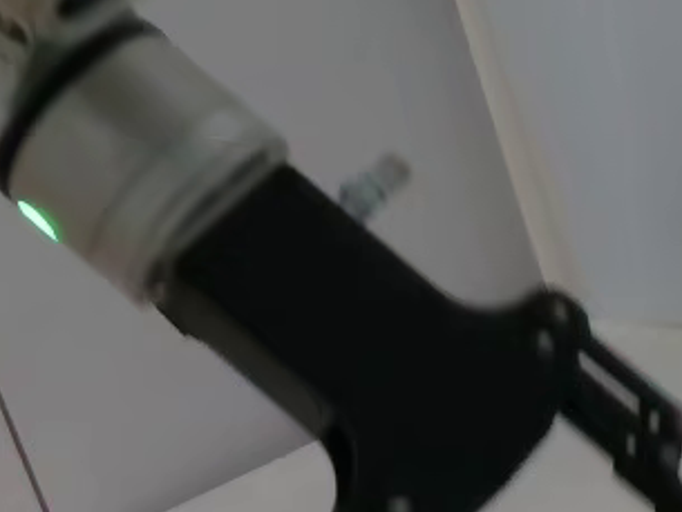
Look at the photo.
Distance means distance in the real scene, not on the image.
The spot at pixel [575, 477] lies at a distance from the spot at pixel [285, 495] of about 19.6 centimeters.
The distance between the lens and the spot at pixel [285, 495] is 80.2 centimeters.
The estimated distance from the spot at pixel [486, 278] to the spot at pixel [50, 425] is 31.4 centimeters.
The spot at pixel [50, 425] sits 82.7 centimeters from the camera.
